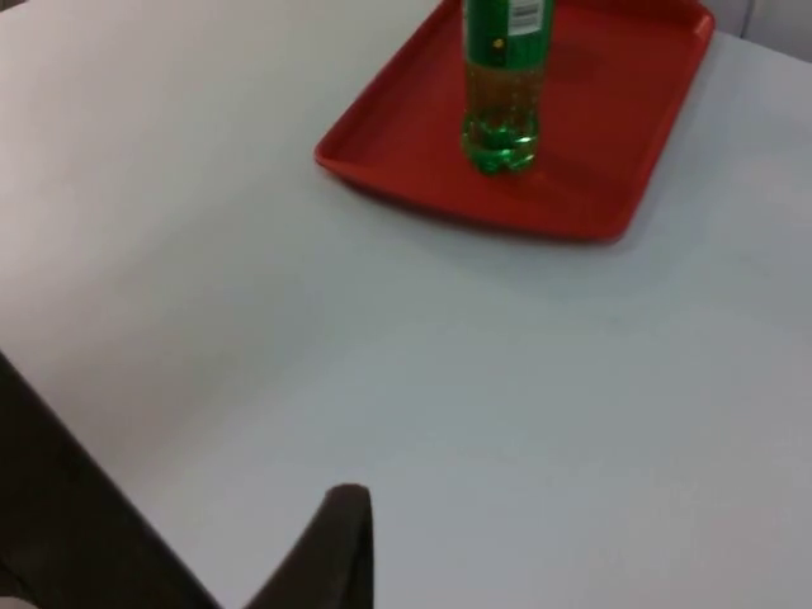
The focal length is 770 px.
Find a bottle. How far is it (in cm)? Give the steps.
Position in the image: (505, 32)
Endpoints: (466, 86), (541, 87)
Span in pixels = √((541 − 466)² + (87 − 86)²) = 75 px
Physical span ≈ 5.4 cm
Distance = focal length × physical span ÷ span in pixels = 770 × 5.4 ÷ 75 = 55.4 cm
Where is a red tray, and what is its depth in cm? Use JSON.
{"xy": [624, 60], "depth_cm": 70.6}
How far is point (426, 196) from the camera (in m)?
0.573
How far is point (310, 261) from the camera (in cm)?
56.3
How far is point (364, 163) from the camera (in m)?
0.633
